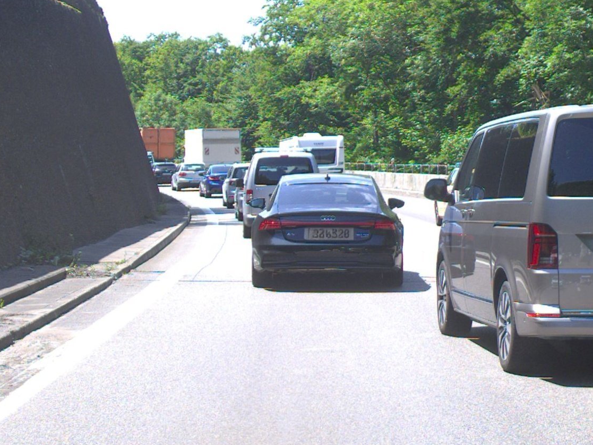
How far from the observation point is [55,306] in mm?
18526

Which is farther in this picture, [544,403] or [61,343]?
[61,343]

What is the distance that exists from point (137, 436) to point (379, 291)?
38.0 ft

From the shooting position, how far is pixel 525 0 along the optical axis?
3002 inches

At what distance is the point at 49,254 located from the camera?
23.8m

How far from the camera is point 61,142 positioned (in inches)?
1151

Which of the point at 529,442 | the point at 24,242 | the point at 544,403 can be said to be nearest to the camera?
the point at 529,442

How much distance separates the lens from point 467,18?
78.7 m

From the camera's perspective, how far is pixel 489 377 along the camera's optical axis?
12959 mm

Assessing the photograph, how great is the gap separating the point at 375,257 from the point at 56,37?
45.0 feet

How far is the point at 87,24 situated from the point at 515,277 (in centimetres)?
2820

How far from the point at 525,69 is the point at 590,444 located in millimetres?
65937

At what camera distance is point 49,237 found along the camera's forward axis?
80.7ft

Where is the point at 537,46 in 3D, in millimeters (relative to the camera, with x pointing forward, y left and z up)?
(77072, -10259, 7420)

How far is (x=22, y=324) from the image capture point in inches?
639

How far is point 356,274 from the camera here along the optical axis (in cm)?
2165

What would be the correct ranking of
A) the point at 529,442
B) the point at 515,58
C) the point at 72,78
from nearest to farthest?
the point at 529,442
the point at 72,78
the point at 515,58

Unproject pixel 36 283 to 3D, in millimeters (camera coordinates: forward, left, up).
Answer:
(20060, 2853, -668)

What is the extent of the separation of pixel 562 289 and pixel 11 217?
12.1 m

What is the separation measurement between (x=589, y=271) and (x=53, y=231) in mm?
14553

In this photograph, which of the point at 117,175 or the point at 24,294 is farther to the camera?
the point at 117,175

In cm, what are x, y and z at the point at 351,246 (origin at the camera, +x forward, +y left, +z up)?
(2115, -64, -28)

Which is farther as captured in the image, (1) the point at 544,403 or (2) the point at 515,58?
(2) the point at 515,58
